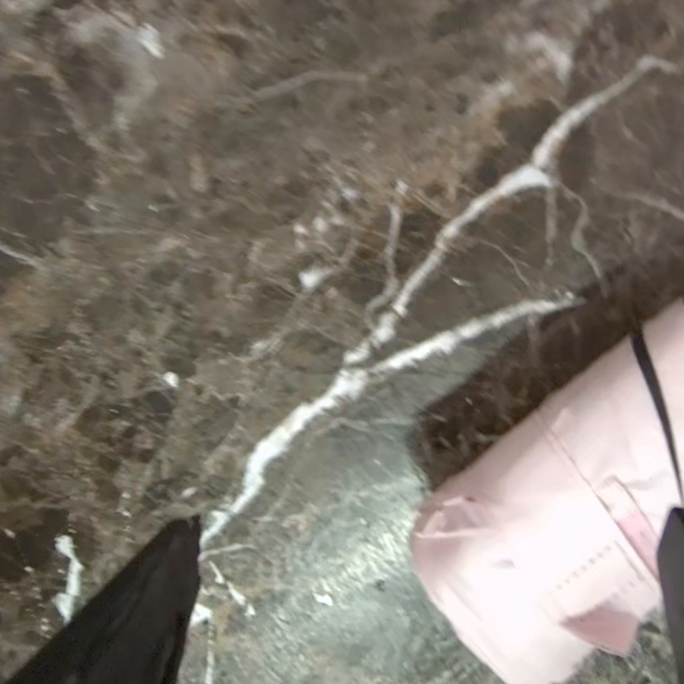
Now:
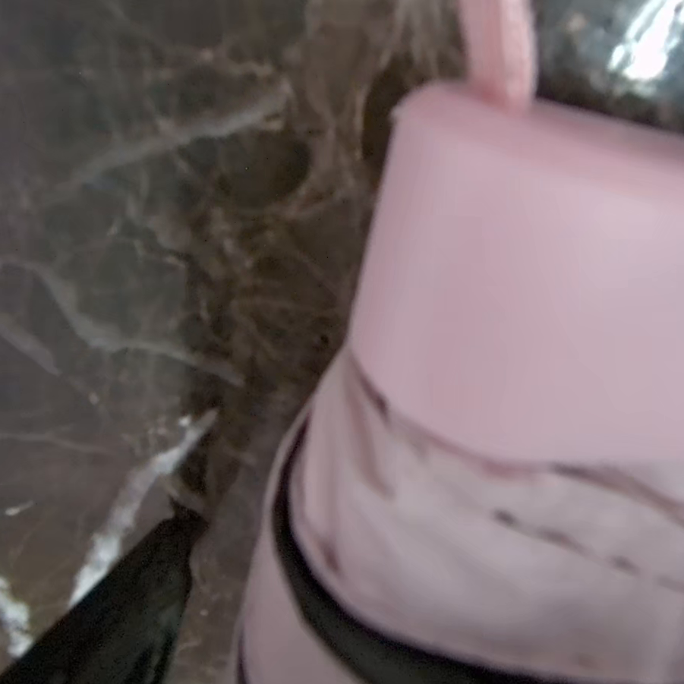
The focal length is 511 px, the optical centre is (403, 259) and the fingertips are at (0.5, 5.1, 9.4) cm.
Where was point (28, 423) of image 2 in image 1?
[513, 252]
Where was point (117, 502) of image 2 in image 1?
[503, 310]
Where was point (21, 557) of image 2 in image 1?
[428, 305]
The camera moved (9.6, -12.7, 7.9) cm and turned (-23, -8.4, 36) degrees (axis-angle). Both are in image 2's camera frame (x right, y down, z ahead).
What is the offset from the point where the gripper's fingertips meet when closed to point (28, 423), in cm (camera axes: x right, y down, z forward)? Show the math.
Same point in image 1: (513, 252)
Lens distortion: small
Without the rotation = (513, 252) rotated by (23, 8.4, -36) degrees = (509, -61)
Shift in y = -61 - 423 = -484 px
Pixels from centre = -61 - 259 = -320 px
Depth = (focal length * move down - pixels from centre * move ahead) / shift = (511 * (-12.7) - (-320) * 7.9) / (-484) = (-6489.7 - (-2528)) / (-484) = -3961.7 / (-484) = 8.2 cm
Right of the camera = (x - centre x) * depth / focal length = (28 - 403) * 8.2 / 511 = -6.0 cm
Down from the camera = (y - centre y) * depth / focal length = (423 - 259) * 8.2 / 511 = 2.6 cm
Offset = (right, down, depth) - fingertips = (-6.0, 2.6, 8.2) - (0.5, 5.1, 9.4) = (-6.5, -2.5, -1.2) cm
Between the fingers? no
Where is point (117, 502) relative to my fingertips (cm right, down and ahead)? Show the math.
Same point in image 1: (503, 310)
Lens distortion: small
Without the rotation = (503, 310) rotated by (23, 8.4, -36) degrees = (534, 8)
Shift in y = 8 - 502 = -494 px
Pixels from centre = 8 - 259 = -251 px
Depth = (focal length * move down - pixels from centre * move ahead) / shift = (511 * (-12.7) - (-251) * 7.9) / (-494) = (-6489.7 - (-1982.9)) / (-494) = -4506.8 / (-494) = 9.1 cm
Right of the camera ≈ -5.1 cm
Down from the camera ≈ 4.1 cm
Offset = (right, down, depth) - fingertips = (-5.1, 4.1, 9.1) - (0.5, 5.1, 9.4) = (-5.6, -1.0, -0.3) cm
Between the fingers? no
